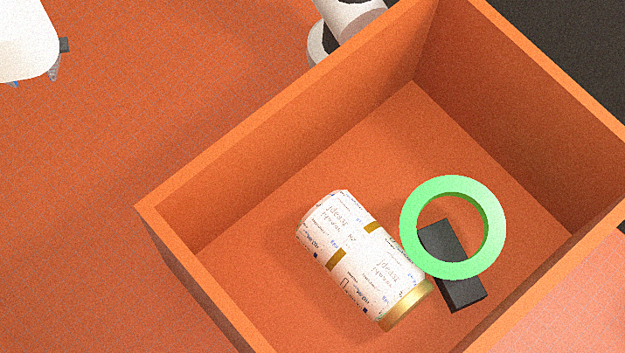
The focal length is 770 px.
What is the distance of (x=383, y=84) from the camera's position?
91.7cm

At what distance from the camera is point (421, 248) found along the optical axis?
83.0 cm

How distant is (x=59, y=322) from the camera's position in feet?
2.86

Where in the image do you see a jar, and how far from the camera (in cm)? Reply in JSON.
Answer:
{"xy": [363, 259], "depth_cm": 82.7}

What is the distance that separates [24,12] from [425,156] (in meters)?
0.52

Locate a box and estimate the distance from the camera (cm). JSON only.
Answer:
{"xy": [452, 252], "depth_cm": 88.7}

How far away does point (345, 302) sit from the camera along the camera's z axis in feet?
2.92

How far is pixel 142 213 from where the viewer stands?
69.1 centimetres

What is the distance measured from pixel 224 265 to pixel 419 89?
333 mm

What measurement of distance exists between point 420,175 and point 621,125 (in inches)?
10.50

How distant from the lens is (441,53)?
893mm

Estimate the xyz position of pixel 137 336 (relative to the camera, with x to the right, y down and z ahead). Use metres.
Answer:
(-0.197, 0.181, 0.869)

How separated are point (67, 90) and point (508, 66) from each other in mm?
540

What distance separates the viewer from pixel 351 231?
0.84m

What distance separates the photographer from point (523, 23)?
1363 mm

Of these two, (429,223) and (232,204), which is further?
(429,223)

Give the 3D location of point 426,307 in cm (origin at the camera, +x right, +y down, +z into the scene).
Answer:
(13.0, 15.0, 89.1)
